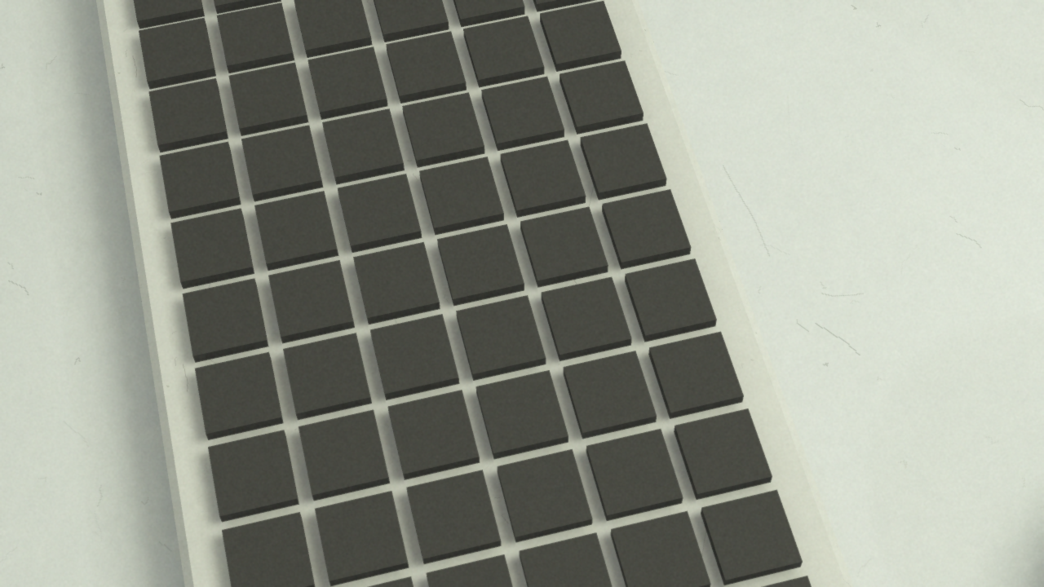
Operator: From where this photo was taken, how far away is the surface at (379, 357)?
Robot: Around 35.3 centimeters.
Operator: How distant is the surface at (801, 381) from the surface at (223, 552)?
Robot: Around 13.1 centimeters.
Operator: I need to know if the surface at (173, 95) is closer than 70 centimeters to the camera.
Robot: Yep.
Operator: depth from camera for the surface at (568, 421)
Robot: Around 34.8 centimeters.
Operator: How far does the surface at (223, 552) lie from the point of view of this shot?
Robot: Around 33.4 centimeters.
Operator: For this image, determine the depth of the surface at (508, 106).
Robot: Around 38.7 centimeters.
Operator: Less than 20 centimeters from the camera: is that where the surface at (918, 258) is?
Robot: Nope.
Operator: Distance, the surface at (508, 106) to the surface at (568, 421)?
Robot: Around 8.1 centimeters.
